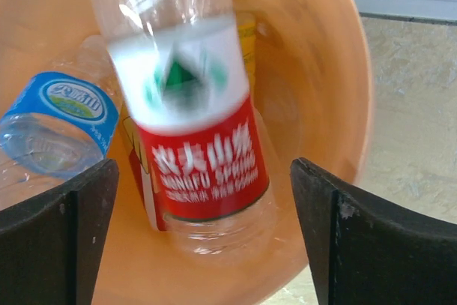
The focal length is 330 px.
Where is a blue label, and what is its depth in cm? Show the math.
Pixel: (57, 95)
Edges: (19, 94), (116, 124)
Size in the image = sqrt((116 - 19)^2 + (124 - 94)^2) = 102 px
Actual size: about 6.2 cm
Depth = focal length * actual size / size in the image = 330 * 6.2 / 102 = 20.1 cm
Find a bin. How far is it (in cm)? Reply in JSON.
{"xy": [32, 20], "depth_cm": 22.7}
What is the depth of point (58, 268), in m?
0.09
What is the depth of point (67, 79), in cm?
21.4
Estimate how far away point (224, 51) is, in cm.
16.7
